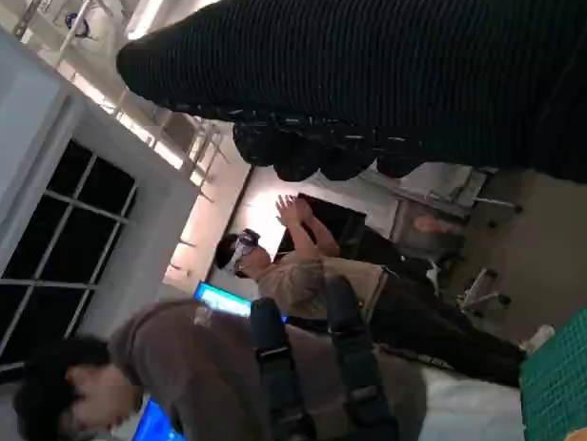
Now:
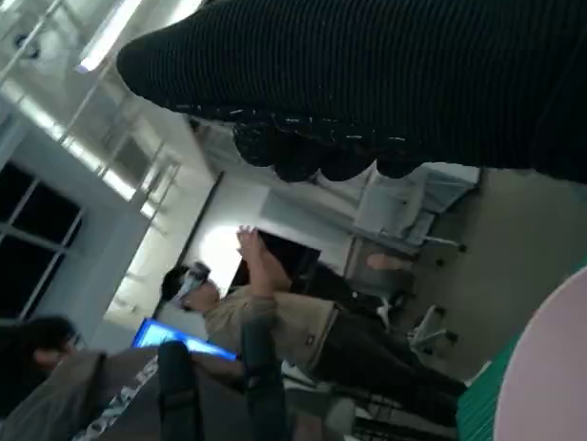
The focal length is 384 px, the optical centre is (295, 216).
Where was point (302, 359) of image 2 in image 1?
hidden
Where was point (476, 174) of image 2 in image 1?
hidden
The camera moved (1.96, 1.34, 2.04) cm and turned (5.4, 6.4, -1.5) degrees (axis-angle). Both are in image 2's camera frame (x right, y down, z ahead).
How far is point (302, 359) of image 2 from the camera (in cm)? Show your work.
Same point in image 1: hidden, so can't triangulate
Estimated depth ≈ 126.8 cm
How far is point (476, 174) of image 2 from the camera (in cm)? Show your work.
Same point in image 1: hidden, so can't triangulate
Estimated depth ≈ 253.4 cm
